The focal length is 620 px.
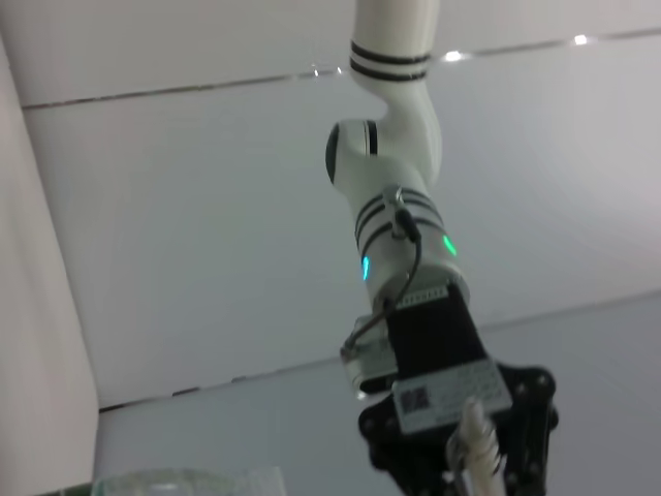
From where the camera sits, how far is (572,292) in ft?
3.185

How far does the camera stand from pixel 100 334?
81.2cm

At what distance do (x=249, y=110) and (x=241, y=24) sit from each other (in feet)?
0.317

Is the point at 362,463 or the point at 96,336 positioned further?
the point at 96,336

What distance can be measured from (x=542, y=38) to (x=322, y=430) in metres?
0.574

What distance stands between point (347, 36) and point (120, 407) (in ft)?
1.864

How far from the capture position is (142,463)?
0.750 metres

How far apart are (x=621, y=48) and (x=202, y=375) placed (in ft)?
2.364

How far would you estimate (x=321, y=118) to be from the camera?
2.568 feet

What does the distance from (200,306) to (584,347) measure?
0.528 metres

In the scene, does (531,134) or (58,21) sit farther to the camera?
(531,134)

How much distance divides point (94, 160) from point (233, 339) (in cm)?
29.6

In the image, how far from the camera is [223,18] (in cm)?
71.0

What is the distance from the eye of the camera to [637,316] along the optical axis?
93.3cm

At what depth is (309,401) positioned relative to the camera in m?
0.829

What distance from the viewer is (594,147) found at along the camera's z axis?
2.915 feet

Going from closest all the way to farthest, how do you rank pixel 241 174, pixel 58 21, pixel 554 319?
pixel 58 21, pixel 241 174, pixel 554 319

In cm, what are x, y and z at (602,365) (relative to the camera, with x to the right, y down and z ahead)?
(35.0, 15.3, 83.3)

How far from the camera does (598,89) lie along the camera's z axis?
85.9 centimetres

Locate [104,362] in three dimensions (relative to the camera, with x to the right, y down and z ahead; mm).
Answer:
(-305, 148, 827)

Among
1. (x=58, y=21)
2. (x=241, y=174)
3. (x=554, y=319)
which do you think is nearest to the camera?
(x=58, y=21)

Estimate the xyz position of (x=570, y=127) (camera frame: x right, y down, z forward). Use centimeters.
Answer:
(32.1, -16.8, 86.9)
